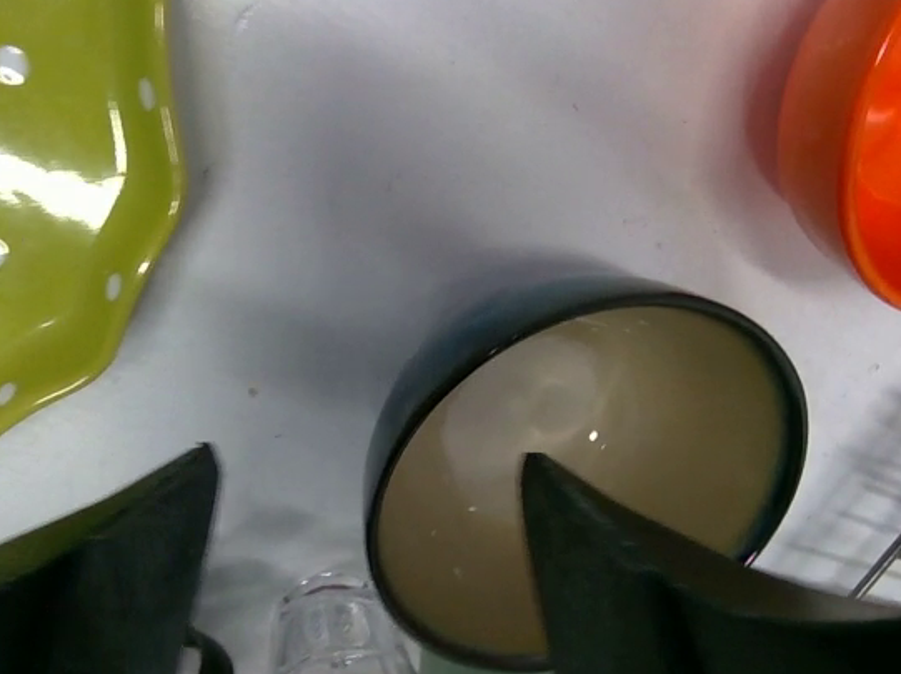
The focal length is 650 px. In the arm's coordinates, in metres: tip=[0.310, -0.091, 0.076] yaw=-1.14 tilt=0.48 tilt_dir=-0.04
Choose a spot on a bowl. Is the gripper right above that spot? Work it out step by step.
Bowl: at (855, 97)
Where the gripper would land: (328, 347)
Error right in the picture ≈ 0.114 m
Error up in the picture ≈ 0.076 m
Picture right, in the arm's axes = (cos(yaw), sin(yaw)) = (cos(-1.14), sin(-1.14)) = (0.418, -0.909)
Picture up, in the arm's axes = (-sin(yaw), cos(yaw)) = (0.909, 0.418)
Move = error right × picture right + error up × picture up = 0.114 × (0.418, -0.909) + 0.076 × (0.909, 0.418) = (0.117, -0.072) m
New position = tip + move = (0.310, -0.091) + (0.117, -0.072) = (0.427, -0.163) m
Length of the move = √(0.117² + (-0.072)²) = 0.137 m
Lined up (within 0.02 m)? 0.137 ≥ 0.02, so no
